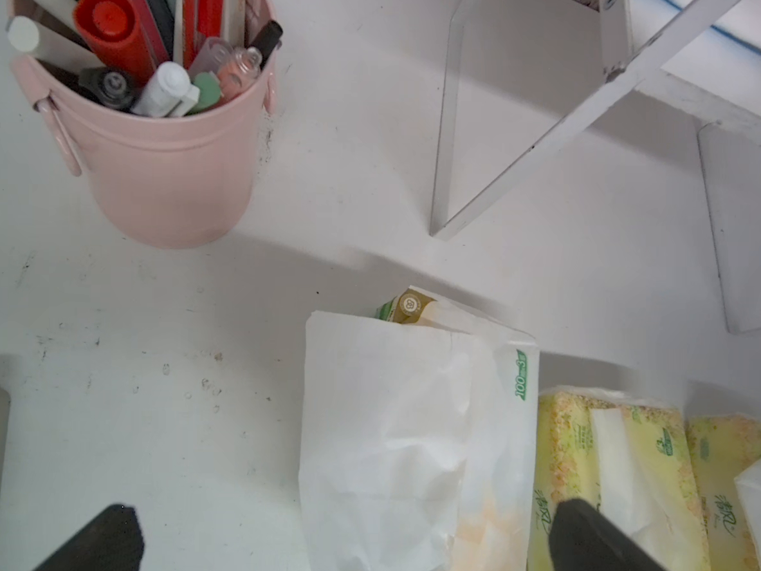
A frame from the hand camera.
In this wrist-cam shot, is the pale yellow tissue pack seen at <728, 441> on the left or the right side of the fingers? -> right
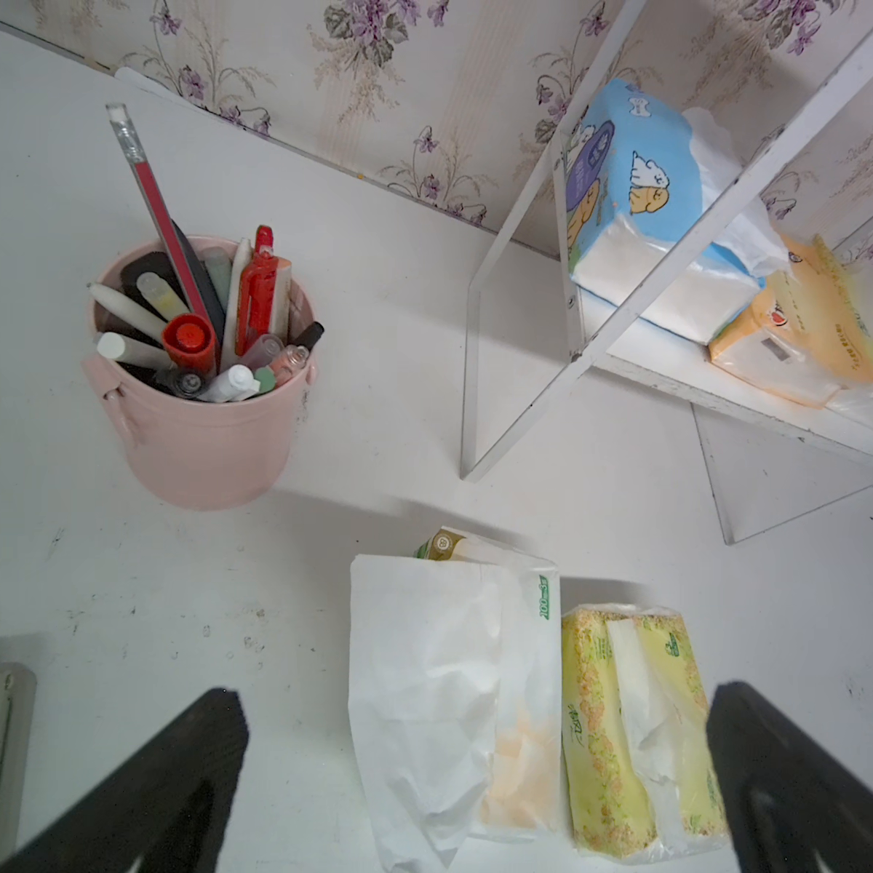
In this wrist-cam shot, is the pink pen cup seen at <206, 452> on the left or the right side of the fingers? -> left
